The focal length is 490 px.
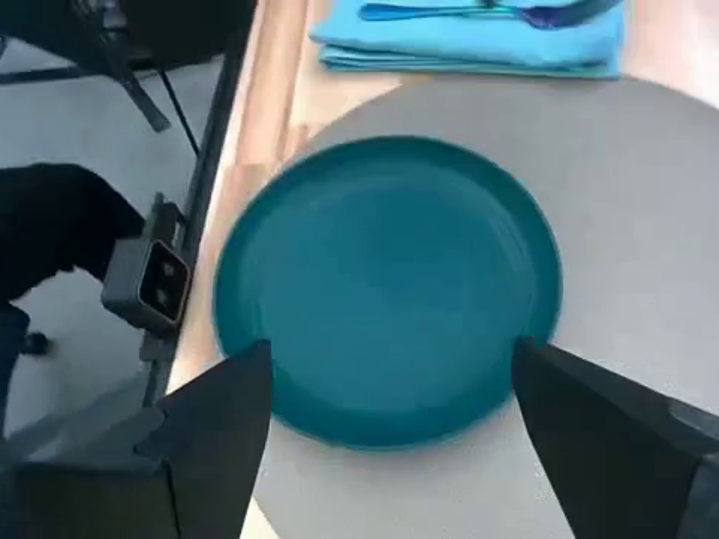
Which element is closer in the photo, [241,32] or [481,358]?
[481,358]

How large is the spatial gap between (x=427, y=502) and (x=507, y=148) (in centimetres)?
23.6

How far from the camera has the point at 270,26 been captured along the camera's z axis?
45.7 cm

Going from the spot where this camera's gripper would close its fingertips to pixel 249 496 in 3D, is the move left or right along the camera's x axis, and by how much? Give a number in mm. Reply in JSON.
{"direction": "left", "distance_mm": 27}

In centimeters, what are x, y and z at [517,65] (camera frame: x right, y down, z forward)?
(12.1, -15.7, 37.6)

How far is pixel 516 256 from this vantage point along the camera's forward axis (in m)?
0.290

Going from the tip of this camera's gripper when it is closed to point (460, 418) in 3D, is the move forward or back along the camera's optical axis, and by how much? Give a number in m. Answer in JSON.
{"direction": "forward", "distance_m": 0.137}

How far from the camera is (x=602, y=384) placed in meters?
0.081

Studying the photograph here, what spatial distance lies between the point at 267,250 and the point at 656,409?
0.878ft

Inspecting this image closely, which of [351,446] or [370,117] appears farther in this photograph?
[370,117]

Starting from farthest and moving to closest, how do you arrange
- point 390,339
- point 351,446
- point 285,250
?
point 285,250 > point 390,339 > point 351,446

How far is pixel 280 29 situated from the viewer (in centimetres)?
45.1

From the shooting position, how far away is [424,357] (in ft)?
0.901

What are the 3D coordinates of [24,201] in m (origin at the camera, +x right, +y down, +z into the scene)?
(-0.576, -0.117, 0.815)

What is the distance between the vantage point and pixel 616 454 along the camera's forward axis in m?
0.073

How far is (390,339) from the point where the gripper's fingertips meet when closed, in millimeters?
175

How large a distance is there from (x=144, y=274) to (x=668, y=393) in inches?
11.61

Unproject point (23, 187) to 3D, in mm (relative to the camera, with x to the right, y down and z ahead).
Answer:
(-586, -142, 825)

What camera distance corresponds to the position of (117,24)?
5.396 feet

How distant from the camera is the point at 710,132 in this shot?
326 millimetres

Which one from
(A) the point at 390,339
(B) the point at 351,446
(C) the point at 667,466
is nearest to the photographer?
(C) the point at 667,466

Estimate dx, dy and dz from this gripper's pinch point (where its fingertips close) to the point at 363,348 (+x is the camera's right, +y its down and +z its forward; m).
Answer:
(-0.006, 0.026, 0.173)

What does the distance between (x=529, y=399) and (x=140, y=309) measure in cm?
24.2

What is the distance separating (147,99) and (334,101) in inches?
60.96

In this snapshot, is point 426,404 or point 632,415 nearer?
point 632,415

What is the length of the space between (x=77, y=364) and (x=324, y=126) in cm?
131.0

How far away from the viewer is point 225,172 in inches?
14.95
